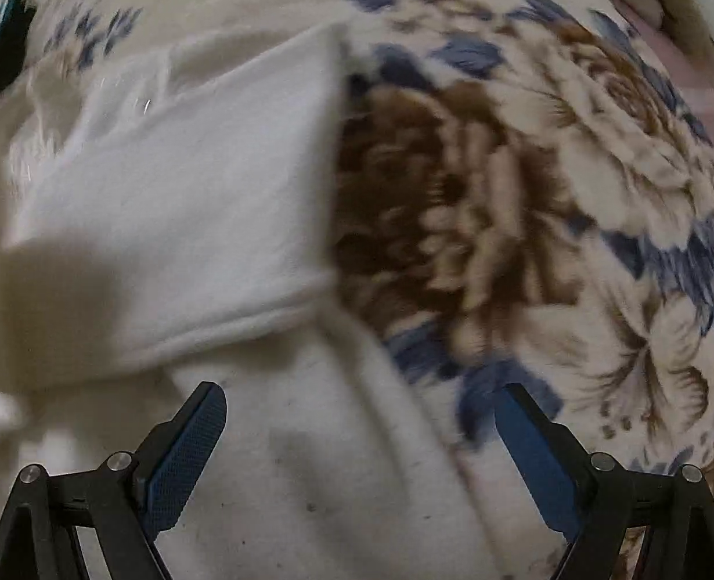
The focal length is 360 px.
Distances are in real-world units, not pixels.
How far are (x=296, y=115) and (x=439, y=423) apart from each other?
16.2 cm

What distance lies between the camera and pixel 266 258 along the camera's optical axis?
0.458 feet

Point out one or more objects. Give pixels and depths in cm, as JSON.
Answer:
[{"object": "sweater", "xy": [177, 183], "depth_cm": 15.5}]

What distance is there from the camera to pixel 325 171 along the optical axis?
0.157m

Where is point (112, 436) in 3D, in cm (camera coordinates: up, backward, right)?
(-7.7, -14.3, -12.8)

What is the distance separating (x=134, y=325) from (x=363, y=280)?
11.2 cm

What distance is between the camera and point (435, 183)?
0.573ft

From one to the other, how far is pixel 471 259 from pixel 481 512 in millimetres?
129

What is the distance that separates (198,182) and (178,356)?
0.267ft

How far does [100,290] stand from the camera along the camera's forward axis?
14.8 cm

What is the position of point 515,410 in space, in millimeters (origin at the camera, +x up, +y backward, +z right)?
(-35, -94, 46)

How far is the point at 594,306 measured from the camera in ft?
0.533

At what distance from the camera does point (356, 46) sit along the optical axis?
0.188 metres

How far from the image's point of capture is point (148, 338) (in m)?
0.141

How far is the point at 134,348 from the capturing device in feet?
0.465
